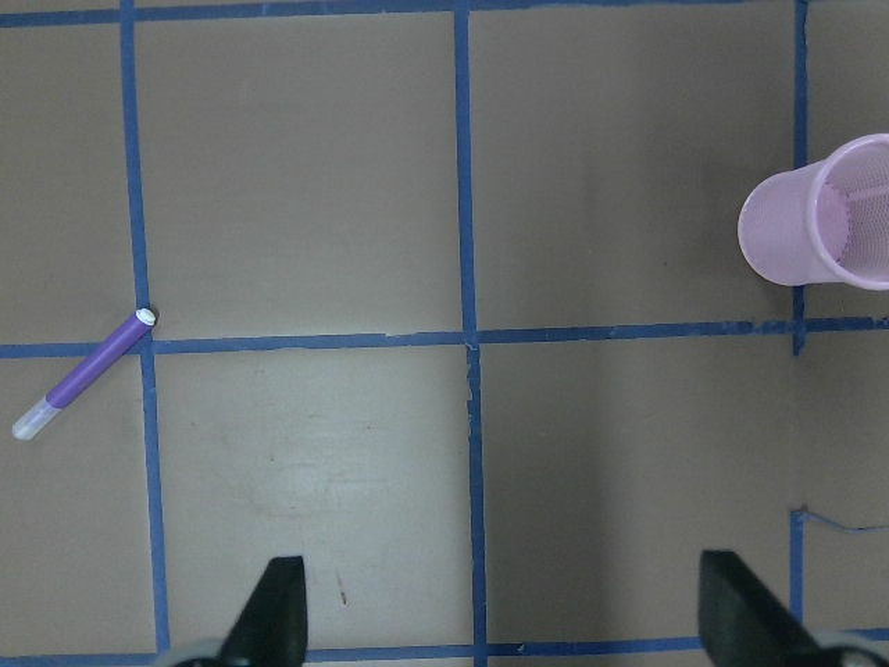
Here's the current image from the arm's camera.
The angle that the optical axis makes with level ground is 87 deg.
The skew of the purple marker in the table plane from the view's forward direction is 44 deg.
